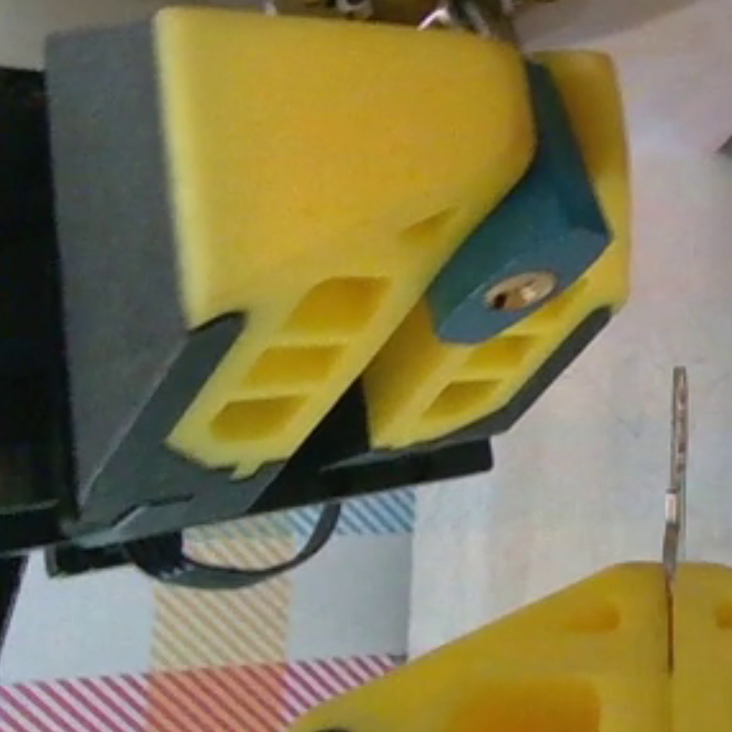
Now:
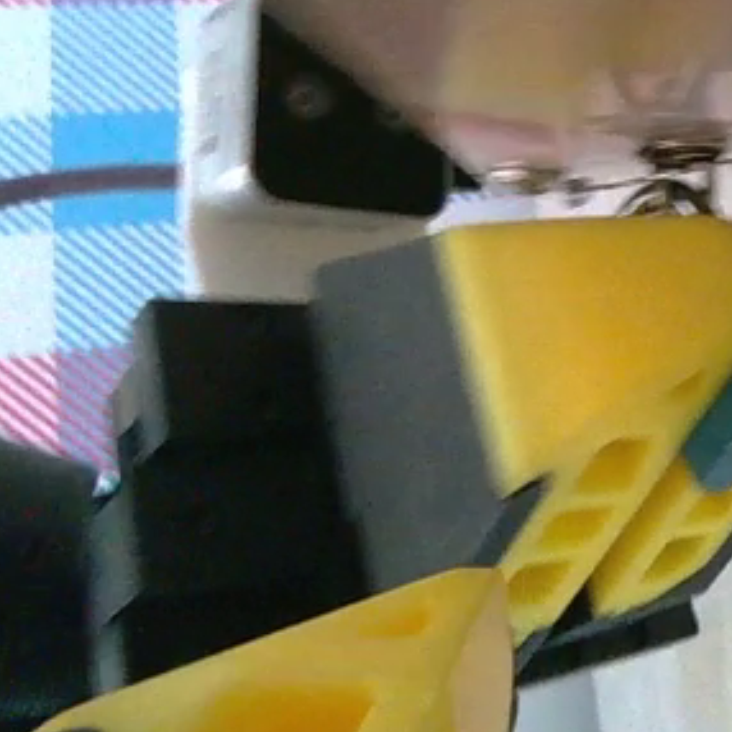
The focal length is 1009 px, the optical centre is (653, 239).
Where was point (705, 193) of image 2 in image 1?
moved
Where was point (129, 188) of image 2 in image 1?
out of view
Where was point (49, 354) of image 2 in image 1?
out of view
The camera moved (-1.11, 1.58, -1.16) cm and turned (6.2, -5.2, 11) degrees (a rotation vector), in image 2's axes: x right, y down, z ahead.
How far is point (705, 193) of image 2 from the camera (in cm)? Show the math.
Same point in image 1: it moved, so can't triangulate
Estimated depth ≈ 13.8 cm
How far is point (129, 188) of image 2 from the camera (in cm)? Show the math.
Same point in image 1: out of view, so can't triangulate
Estimated depth ≈ 72.9 cm
